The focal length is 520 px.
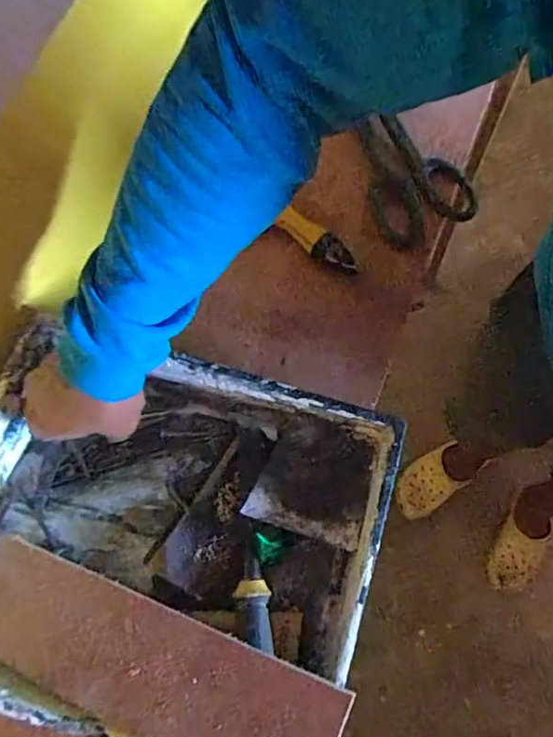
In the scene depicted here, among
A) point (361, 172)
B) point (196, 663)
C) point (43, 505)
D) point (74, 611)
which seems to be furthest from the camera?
point (361, 172)

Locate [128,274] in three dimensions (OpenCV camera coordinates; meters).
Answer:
(-0.087, -0.053, 0.339)

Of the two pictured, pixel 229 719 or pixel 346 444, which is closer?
pixel 229 719

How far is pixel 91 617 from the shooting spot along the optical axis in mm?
403

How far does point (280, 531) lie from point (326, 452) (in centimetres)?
7.8

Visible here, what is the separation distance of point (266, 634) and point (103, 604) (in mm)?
128

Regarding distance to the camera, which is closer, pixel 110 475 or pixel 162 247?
pixel 162 247

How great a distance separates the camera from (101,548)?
1.460 ft

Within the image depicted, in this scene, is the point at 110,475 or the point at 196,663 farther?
the point at 110,475

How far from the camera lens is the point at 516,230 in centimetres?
55.4

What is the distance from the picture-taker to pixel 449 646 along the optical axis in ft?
3.507

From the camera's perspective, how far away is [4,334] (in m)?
0.498

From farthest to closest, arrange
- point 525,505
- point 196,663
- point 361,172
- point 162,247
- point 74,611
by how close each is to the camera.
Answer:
point 525,505
point 361,172
point 74,611
point 196,663
point 162,247

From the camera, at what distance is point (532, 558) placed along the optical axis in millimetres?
1060

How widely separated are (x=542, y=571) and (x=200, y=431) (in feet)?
3.229

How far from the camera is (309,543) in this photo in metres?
0.425

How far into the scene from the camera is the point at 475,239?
55.6cm

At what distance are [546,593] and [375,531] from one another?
3.034 ft

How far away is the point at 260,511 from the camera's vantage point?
1.427ft

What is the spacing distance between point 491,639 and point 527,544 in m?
0.226

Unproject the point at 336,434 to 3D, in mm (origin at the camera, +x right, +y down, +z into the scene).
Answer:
(56, 62, 457)

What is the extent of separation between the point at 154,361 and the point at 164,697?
9.31 inches

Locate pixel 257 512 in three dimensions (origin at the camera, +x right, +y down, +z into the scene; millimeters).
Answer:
(-13, 124, 434)
